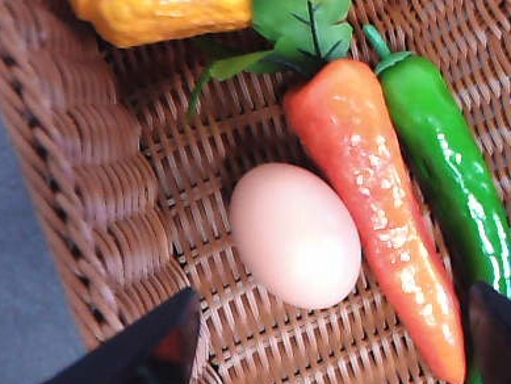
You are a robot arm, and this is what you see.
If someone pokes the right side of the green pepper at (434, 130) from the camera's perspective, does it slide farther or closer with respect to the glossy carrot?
closer
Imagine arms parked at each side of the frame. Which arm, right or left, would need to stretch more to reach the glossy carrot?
left
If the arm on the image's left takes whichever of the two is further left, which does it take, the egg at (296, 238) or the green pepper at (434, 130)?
the egg
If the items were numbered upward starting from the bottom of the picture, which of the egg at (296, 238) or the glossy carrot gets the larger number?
the glossy carrot
